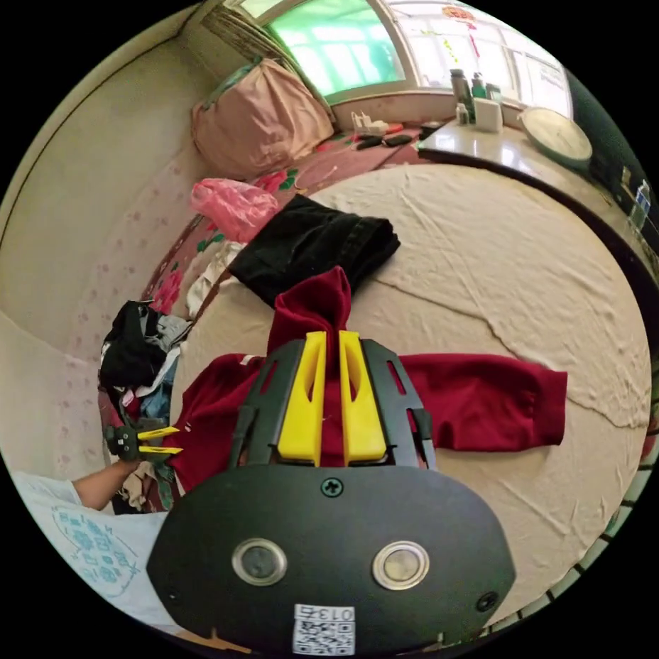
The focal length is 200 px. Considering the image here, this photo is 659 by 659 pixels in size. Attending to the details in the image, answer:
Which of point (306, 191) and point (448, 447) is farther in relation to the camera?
point (306, 191)

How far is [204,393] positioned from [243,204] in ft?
2.151

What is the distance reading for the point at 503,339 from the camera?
0.214 metres

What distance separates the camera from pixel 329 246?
312mm

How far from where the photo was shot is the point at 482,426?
182mm

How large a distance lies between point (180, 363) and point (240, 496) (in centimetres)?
59.3

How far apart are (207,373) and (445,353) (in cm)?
42.7

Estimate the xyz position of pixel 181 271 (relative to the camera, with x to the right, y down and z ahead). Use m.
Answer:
(-0.958, -0.380, 1.039)

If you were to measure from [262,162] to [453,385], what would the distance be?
1.601 m

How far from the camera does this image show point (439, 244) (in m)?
0.308

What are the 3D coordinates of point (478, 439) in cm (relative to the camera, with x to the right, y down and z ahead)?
(18.3, 13.3, 17.7)

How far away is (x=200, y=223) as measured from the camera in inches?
51.80

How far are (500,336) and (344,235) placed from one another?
28.2 cm

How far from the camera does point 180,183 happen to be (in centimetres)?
124.2

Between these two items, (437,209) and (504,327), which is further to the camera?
(437,209)

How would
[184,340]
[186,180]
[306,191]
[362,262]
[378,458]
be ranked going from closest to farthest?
[378,458] < [362,262] < [184,340] < [306,191] < [186,180]

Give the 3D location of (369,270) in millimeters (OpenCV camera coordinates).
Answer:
(64, -95, 305)

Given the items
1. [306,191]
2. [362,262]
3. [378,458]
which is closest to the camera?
[378,458]

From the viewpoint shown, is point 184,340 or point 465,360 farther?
point 184,340

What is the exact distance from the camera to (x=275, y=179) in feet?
3.226

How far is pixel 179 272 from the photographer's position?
106.1cm

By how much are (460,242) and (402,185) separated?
0.794 feet

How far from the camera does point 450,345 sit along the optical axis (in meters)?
0.245
